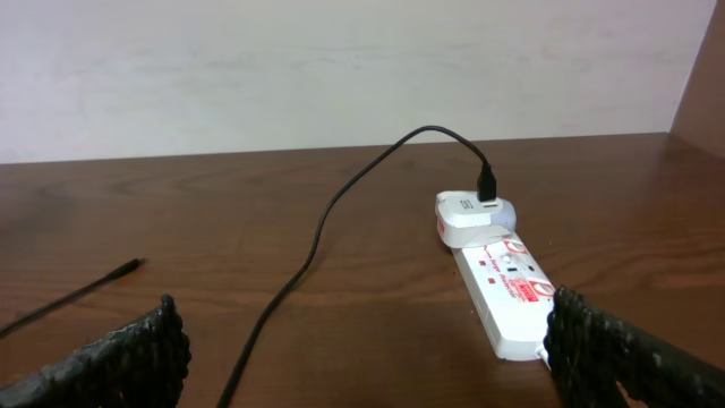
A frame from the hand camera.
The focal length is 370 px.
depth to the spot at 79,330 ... 310 millimetres
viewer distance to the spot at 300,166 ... 565 millimetres
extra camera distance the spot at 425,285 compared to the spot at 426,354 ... 62 millimetres
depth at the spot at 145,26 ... 514 millimetres
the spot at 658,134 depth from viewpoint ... 616 millimetres
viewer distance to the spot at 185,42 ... 526 millimetres
